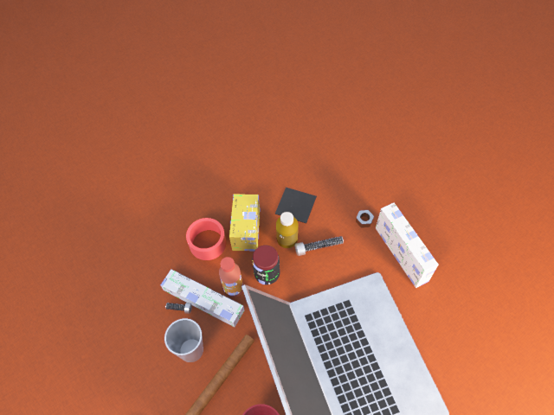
Checking: how far is the spot at [289, 304] from my camera right now?
Answer: Estimated at 4.0 feet.
What distance is the tile located at [296, 204] from the camera at?
Answer: It's about 4.5 feet away.
Report the depth value at the bottle located at [230, 277].
Answer: Approximately 3.8 feet.
How far into the scene is the cup located at [184, 340], counting from the camera?
Answer: Depth: 3.9 feet.
Which one is more distant from the lens: the box located at [202, 297] or the spot at [372, 131]?
Answer: The spot at [372, 131] is more distant.
Give the depth of the spot at [518, 312] relative to the camera.
Answer: Close to 4.0 feet.
Let me know the depth of the spot at [217, 218].
Answer: Estimated at 4.5 feet.
